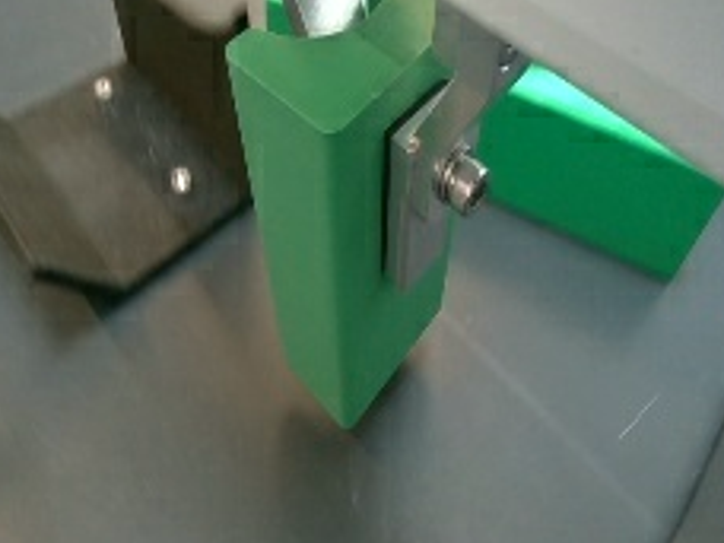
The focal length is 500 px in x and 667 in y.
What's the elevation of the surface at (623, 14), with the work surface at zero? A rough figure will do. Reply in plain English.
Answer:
It's 15 centimetres up.
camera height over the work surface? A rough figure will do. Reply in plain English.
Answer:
It's 18 centimetres up.
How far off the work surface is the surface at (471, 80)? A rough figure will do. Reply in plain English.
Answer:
Its height is 11 centimetres.
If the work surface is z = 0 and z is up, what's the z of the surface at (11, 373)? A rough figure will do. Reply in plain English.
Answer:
It's 0 centimetres up.
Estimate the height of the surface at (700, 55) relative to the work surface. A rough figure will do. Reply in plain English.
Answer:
Its height is 15 centimetres.
